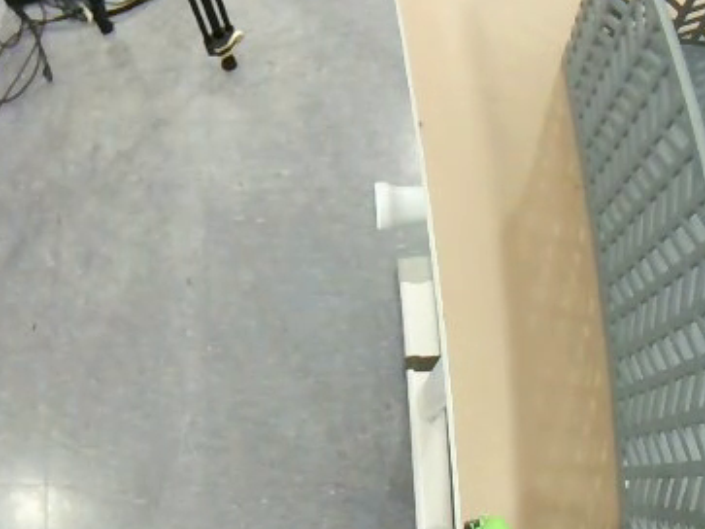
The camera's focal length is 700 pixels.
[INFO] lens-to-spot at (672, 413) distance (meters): 0.24
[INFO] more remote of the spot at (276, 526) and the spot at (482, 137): spot at (276, 526)
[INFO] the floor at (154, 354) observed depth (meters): 1.18
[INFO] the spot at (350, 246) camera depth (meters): 1.24
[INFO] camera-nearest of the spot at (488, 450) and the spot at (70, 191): spot at (488, 450)
